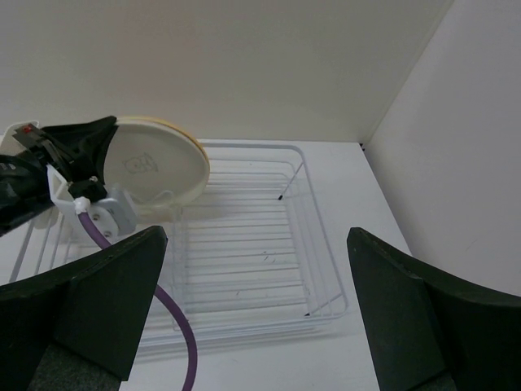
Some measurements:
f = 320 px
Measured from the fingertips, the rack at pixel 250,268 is 41 cm away.
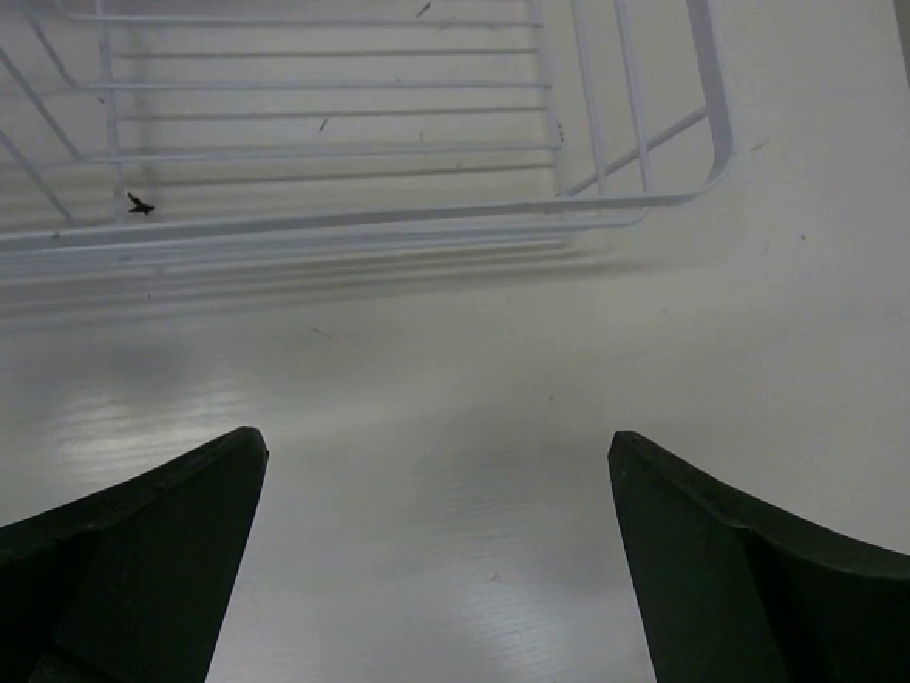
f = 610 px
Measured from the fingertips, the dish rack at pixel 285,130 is 20 cm away.
